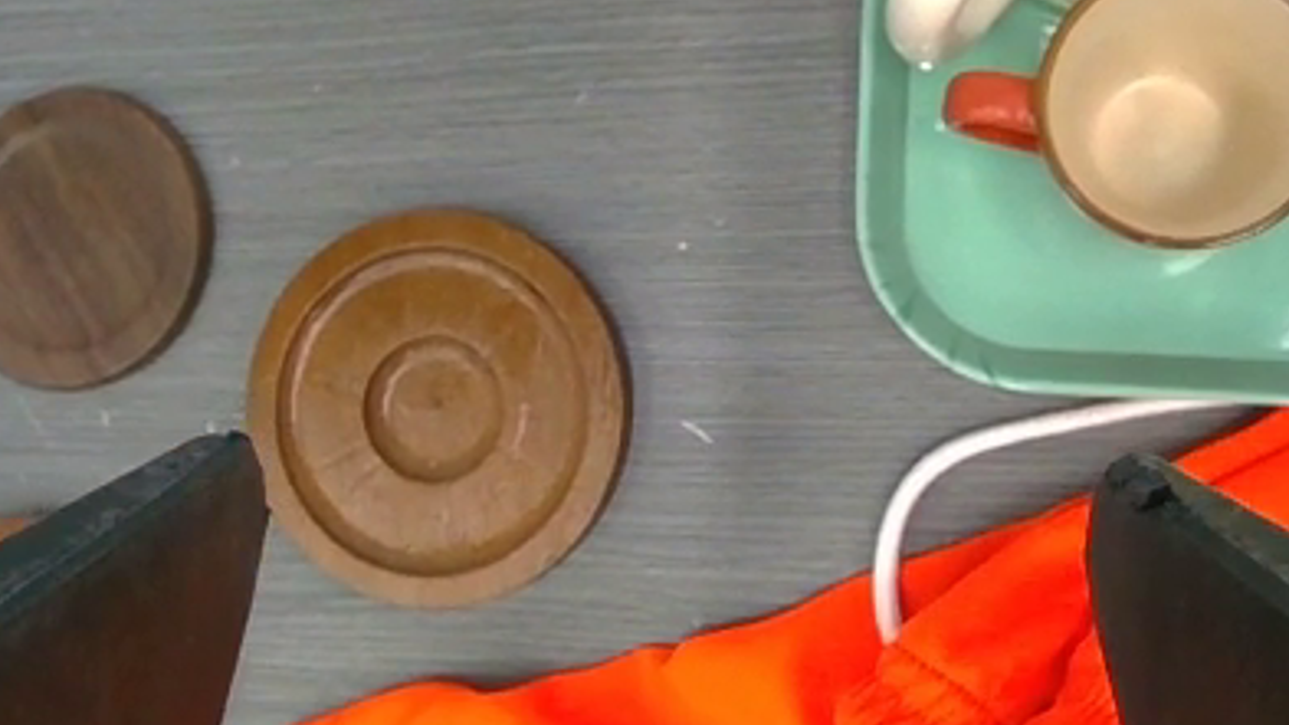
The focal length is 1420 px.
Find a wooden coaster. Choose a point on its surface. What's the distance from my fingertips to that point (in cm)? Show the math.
Where the fingertips would meet: pixel (665, 478), depth ~ 14.9 cm
Wooden coaster: pixel (437, 378), depth ~ 39.5 cm
Ahead = object depth - fingertip depth = 39.5 - 14.9 = 24.6 cm
Right of the fingertips ~ -6.8 cm
Down from the fingertips ~ 0.2 cm
Total distance = sqrt(ahead**2 + right**2 + down**2) = sqrt(24.6**2 + (-6.8)**2 + 0.2**2) = 25.5 cm
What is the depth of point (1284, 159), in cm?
31.4
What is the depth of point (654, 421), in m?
0.388
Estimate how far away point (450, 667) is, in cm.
39.5
